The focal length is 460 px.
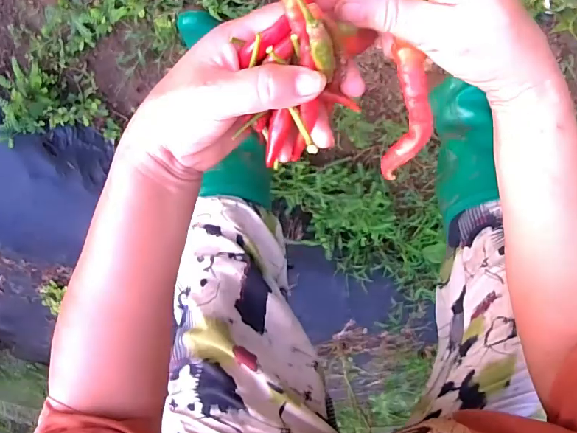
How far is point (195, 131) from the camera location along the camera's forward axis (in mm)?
241

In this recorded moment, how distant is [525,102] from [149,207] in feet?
0.73

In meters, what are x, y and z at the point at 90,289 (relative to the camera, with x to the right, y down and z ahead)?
(-0.124, 0.047, 0.262)

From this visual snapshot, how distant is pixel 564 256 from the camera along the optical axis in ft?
0.80

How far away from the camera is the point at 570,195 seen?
9.01 inches

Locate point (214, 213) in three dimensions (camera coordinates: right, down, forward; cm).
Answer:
(-9.2, -0.2, 55.4)

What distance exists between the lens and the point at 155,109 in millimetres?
242

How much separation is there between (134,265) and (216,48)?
0.13 m

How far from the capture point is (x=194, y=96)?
23.1 cm

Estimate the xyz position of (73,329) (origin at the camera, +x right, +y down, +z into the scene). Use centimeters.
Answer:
(-14.0, 7.5, 26.4)

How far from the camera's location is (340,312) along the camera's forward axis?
1157 millimetres

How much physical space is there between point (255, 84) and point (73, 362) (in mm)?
208

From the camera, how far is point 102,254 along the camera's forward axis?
26.0 cm

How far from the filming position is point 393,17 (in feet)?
0.67

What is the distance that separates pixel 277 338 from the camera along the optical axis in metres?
0.50

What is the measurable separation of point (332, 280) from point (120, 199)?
862mm
